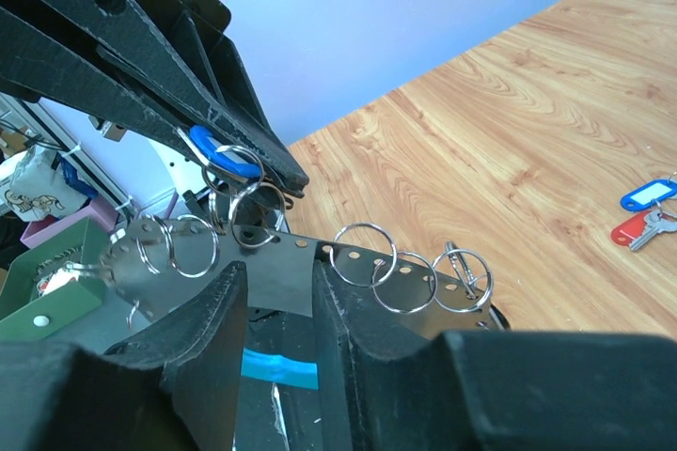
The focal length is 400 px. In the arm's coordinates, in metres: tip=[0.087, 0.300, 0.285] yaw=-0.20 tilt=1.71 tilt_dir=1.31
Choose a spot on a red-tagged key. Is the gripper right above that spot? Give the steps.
Red-tagged key: at (628, 230)
Spot straight below the gripper: (280, 294)
Offset right in the image ≈ 0.240 m
Offset up in the image ≈ 0.173 m
Image right, in the arm's axes = (cos(yaw), sin(yaw)) = (cos(-0.20), sin(-0.20)) = (0.980, -0.199)
Image up, in the arm's axes = (-sin(yaw), cos(yaw)) = (0.199, 0.980)
Move = offset right * image right + offset up * image up = 0.240 * (0.980, -0.199) + 0.173 * (0.199, 0.980) = (0.270, 0.122) m
New position = tip + move = (0.087, 0.300) + (0.270, 0.122) = (0.357, 0.422) m
Length of the move = sqrt(0.270^2 + 0.122^2) = 0.296 m
Lined up (within 0.02 m)? 0.296 >= 0.02, so no
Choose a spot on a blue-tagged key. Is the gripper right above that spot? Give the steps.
Blue-tagged key: at (658, 190)
Spot straight below the gripper: (280, 294)
Offset right in the image ≈ 0.285 m
Offset up in the image ≈ 0.209 m
Image right, in the arm's axes = (cos(yaw), sin(yaw)) = (cos(-0.20), sin(-0.20)) = (0.980, -0.199)
Image up, in the arm's axes = (-sin(yaw), cos(yaw)) = (0.199, 0.980)
Move = offset right * image right + offset up * image up = 0.285 * (0.980, -0.199) + 0.209 * (0.199, 0.980) = (0.321, 0.148) m
New position = tip + move = (0.087, 0.300) + (0.321, 0.148) = (0.408, 0.448) m
Length of the move = sqrt(0.321^2 + 0.148^2) = 0.353 m
Lined up (within 0.02 m)? 0.353 >= 0.02, so no
